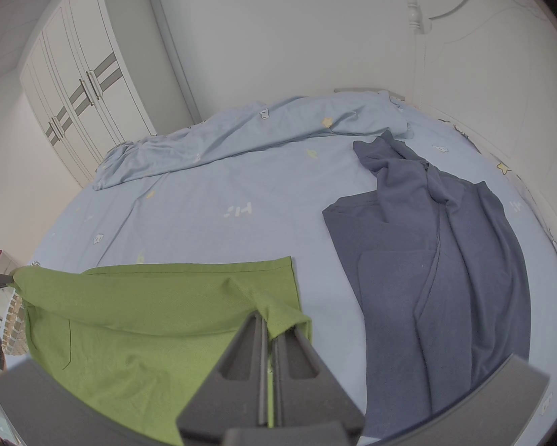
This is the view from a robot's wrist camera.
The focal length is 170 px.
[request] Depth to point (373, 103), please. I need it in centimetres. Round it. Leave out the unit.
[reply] 45
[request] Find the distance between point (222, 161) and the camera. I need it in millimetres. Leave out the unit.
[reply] 447
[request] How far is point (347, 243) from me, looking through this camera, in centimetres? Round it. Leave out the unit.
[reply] 22
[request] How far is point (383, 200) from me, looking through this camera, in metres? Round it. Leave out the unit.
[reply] 0.24
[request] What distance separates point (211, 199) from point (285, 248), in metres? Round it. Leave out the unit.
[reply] 0.19
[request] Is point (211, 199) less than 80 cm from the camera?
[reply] yes
